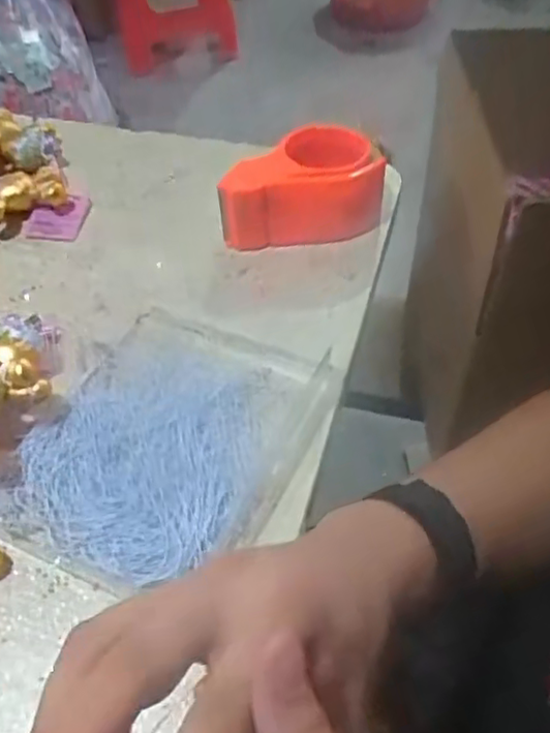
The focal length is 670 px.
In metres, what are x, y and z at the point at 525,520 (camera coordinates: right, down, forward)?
(0.141, 0.087, 0.368)

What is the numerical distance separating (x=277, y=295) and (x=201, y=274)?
2.76 inches

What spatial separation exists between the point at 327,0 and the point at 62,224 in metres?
2.326

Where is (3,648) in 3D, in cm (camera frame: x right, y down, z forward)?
(-15.3, 15.9, 37.3)

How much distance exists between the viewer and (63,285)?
584mm

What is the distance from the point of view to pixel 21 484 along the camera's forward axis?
426 mm

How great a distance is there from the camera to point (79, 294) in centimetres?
57.8

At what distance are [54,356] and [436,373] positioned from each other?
0.474 meters

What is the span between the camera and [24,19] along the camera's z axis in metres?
1.604

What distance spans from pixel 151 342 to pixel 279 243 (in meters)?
0.153

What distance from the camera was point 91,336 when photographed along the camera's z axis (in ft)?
1.765

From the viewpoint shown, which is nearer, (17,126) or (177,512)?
(177,512)

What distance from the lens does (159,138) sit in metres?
0.705

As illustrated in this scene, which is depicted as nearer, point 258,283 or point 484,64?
point 258,283

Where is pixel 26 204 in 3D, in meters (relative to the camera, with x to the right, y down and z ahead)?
(-0.228, -0.148, 0.626)

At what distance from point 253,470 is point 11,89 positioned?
1.429m

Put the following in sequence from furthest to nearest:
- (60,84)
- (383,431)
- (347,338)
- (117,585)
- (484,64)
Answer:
(60,84) → (383,431) → (484,64) → (347,338) → (117,585)

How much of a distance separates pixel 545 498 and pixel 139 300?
35.4cm

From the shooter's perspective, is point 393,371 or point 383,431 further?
point 383,431

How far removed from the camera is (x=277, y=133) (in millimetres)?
2623

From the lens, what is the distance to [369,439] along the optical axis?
1.256 metres

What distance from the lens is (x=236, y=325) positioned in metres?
0.543

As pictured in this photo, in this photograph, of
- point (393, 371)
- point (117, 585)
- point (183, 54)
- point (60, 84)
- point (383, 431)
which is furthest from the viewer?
point (183, 54)
